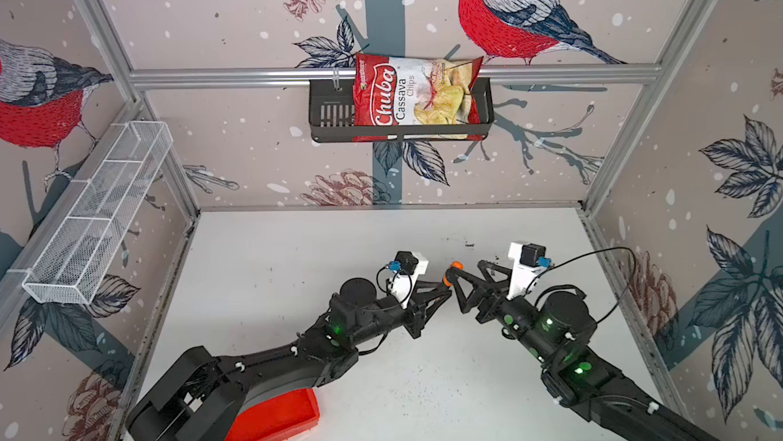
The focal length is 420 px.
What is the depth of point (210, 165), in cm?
117.0
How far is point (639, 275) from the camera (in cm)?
106.2
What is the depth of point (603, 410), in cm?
54.8
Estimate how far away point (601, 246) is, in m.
1.201
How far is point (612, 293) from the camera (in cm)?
105.4
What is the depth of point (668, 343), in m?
0.959
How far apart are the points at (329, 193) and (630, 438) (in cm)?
93.5
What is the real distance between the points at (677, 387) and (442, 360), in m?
0.529
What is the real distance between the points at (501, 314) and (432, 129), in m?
0.433
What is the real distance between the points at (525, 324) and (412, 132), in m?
0.478
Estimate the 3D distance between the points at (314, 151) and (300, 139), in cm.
5.7
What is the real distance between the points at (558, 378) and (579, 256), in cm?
17.7
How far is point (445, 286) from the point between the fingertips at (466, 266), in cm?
5.2
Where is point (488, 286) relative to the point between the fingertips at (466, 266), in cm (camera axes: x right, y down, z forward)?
1.2, 2.6, -9.5
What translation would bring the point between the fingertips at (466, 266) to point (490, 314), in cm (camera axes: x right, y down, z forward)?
2.3, 7.5, -7.1
